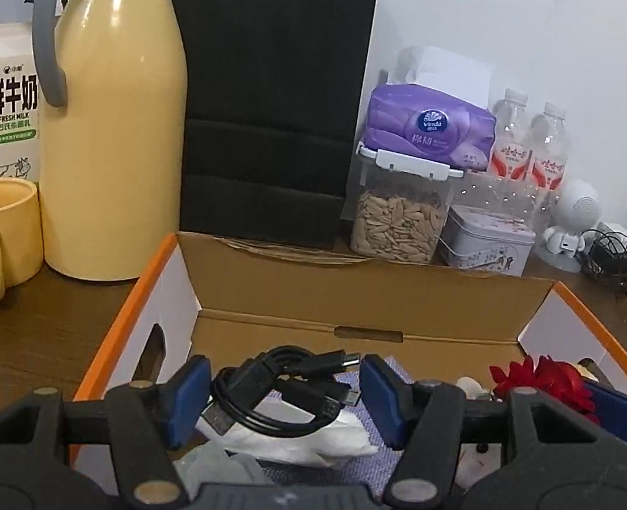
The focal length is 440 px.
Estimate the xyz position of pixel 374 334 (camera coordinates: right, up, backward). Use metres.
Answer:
(0.051, -0.065, -0.357)

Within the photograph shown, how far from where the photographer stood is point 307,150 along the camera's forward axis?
1.529 feet

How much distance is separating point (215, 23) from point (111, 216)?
236 millimetres

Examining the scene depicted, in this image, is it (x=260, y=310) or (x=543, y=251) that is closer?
(x=260, y=310)

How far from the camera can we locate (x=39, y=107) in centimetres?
30.6

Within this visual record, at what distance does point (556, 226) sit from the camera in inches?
23.56

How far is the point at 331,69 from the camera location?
1.407 feet

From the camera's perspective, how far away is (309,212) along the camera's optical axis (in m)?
0.49

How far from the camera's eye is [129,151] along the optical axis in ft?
1.08

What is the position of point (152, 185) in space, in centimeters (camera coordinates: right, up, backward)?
(-13.9, 6.0, -35.9)

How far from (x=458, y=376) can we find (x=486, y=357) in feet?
0.15

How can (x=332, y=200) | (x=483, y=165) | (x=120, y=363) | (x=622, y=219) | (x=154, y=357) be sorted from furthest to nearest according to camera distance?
(x=622, y=219), (x=332, y=200), (x=483, y=165), (x=154, y=357), (x=120, y=363)

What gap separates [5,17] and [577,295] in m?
0.91

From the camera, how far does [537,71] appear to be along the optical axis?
0.53m

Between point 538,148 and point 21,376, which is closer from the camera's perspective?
point 21,376

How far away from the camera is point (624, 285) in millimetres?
564

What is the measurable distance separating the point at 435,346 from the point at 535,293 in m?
0.10
